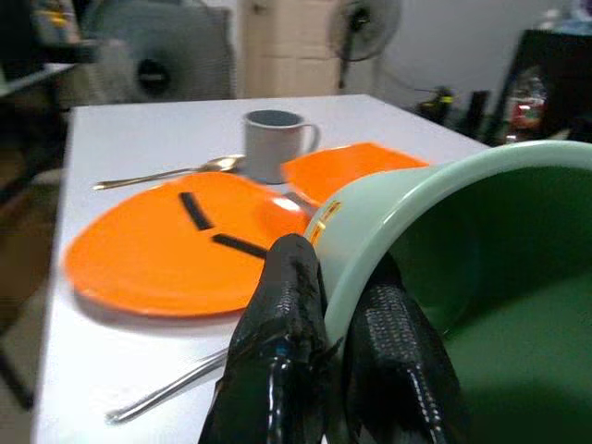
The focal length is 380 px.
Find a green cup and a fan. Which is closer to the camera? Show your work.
Green cup: at (487, 287), depth ≈ 13.8 cm
Fan: at (163, 50), depth ≈ 96.0 cm
Comparison: 13.8 < 96.0
Closer: green cup
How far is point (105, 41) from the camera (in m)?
0.974
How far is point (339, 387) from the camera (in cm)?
6.6
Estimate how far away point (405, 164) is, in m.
0.443
